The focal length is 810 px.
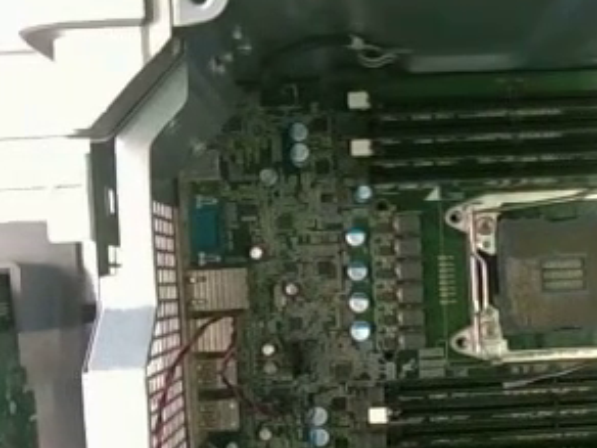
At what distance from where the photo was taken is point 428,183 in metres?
0.356

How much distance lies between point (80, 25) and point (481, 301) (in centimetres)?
20.5

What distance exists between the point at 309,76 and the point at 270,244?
0.074 m

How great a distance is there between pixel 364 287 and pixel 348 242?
0.071ft

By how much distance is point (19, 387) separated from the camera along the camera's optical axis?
0.346m

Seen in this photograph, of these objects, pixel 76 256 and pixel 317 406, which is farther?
pixel 76 256

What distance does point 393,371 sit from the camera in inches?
13.85

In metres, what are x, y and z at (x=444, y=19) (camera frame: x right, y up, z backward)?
(0.052, 0.071, -0.287)

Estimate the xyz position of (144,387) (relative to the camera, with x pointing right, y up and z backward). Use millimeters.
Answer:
(-39, -42, -209)

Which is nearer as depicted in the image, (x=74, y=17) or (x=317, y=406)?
(x=74, y=17)

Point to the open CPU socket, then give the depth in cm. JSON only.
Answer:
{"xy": [559, 273], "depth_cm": 34.8}

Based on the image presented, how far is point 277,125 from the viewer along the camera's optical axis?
364mm

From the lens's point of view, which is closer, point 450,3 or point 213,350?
point 450,3

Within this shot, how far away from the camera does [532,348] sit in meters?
0.347

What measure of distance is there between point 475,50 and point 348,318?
4.96 inches

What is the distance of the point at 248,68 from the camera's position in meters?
0.317

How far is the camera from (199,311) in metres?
0.332

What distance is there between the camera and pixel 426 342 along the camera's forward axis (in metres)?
0.352
